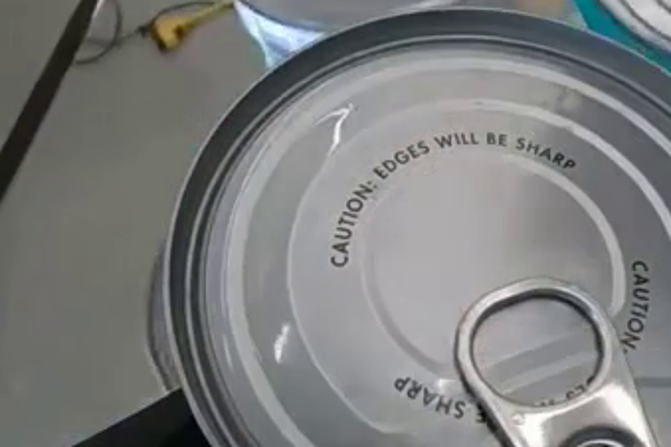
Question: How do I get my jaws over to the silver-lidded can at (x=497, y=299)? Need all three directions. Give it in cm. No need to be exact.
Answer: right by 0, up by 3, back by 2

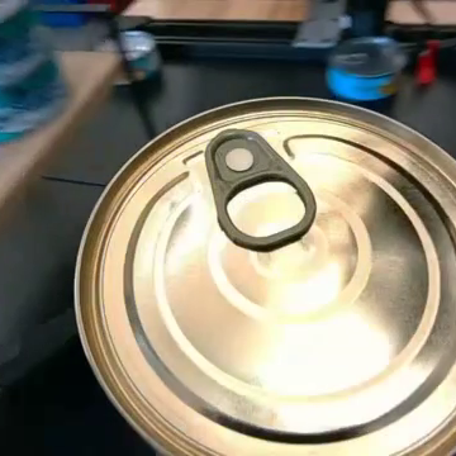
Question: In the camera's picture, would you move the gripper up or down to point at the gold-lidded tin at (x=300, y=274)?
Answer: up

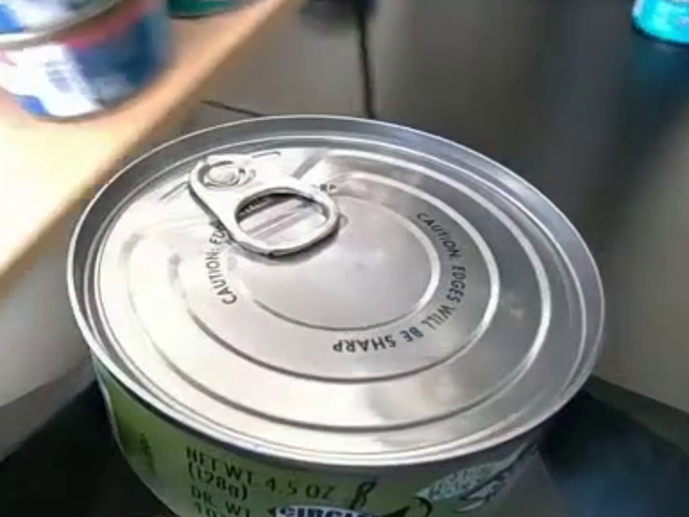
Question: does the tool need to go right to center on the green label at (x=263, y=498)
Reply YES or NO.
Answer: NO.

